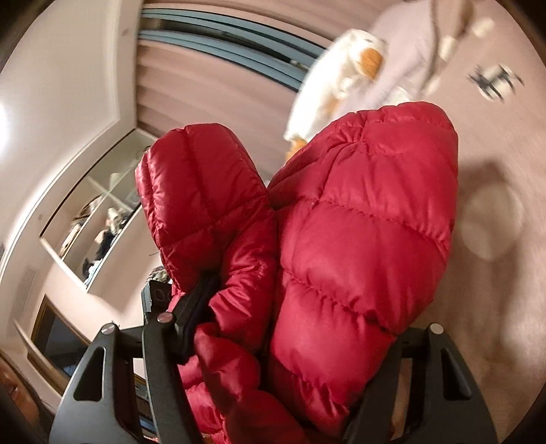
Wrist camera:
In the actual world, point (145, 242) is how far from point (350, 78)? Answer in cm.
Just about 182.2 cm.
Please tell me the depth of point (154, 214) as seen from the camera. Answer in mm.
About 88 mm.
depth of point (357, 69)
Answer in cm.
I'd estimate 51.5 cm.
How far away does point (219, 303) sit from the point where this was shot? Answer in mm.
Close to 83 mm.
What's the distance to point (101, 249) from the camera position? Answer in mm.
It's about 1292 mm away.
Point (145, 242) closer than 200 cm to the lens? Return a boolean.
True
